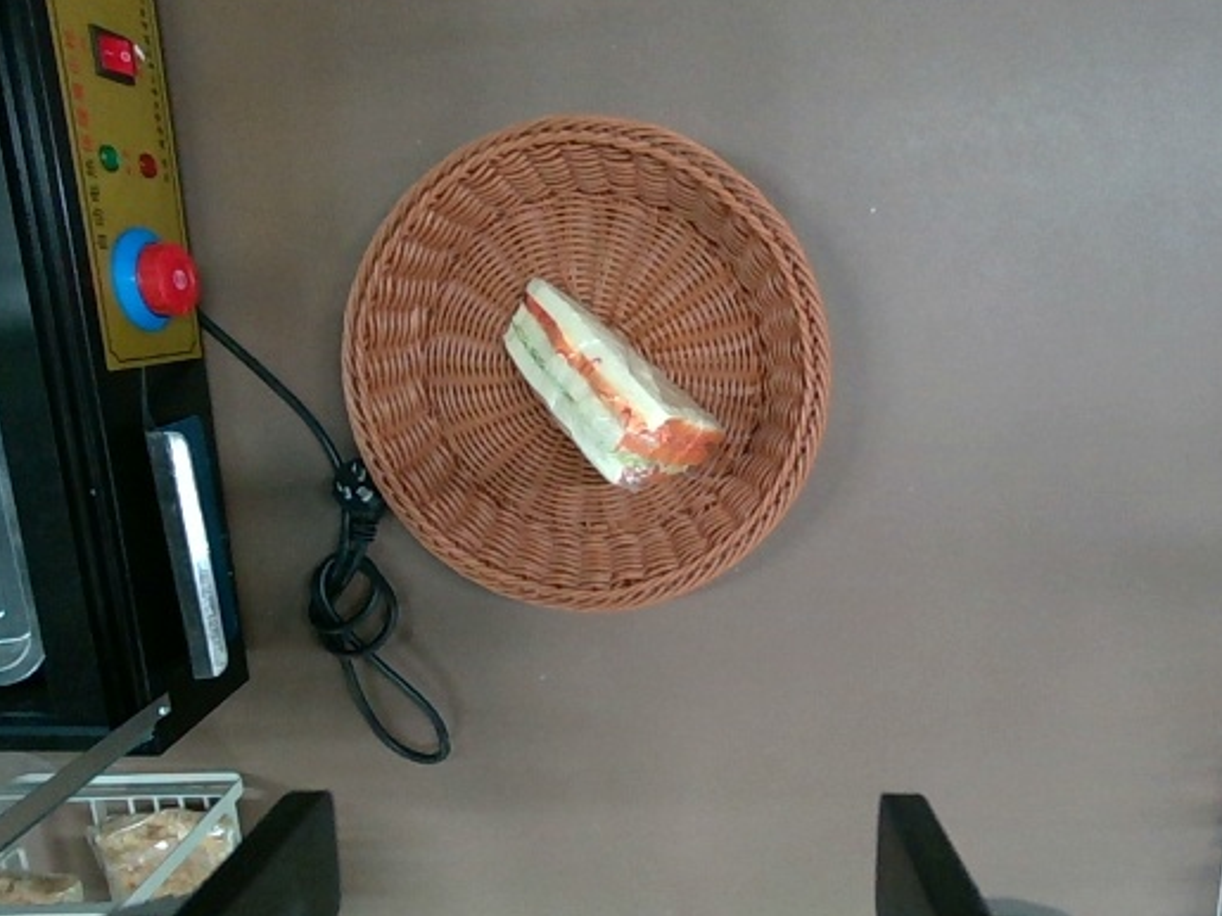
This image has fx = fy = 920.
Confirm or deny: the basket is wider than 39 cm.
1) Yes
2) No
2

In this picture, how far from the camera is the sandwich?
1) 50 cm
2) 72 cm
3) 102 cm
1

Tell me how far into the scene the basket sits, measured from the camera.
1) 27 cm
2) 124 cm
3) 266 cm
4) 57 cm
4

